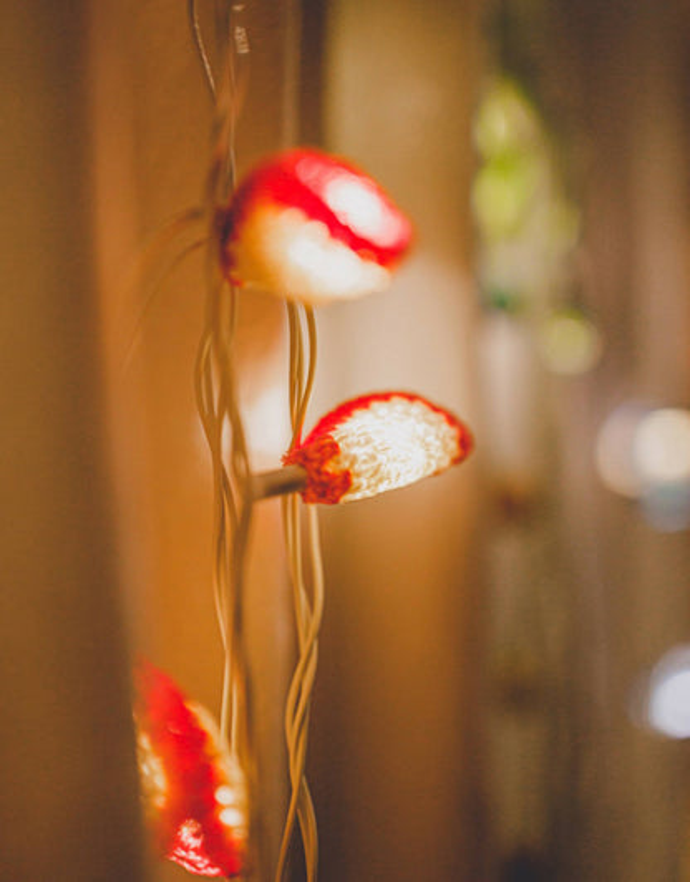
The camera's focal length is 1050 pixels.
Q1. So how long's the flower-shaped light cover located at <188, 780>?
A1. 4.2 cm

Q2. How much distance separates the camera from the flower-shaped light cover located at <188, 780>?
A2. 19.4 cm

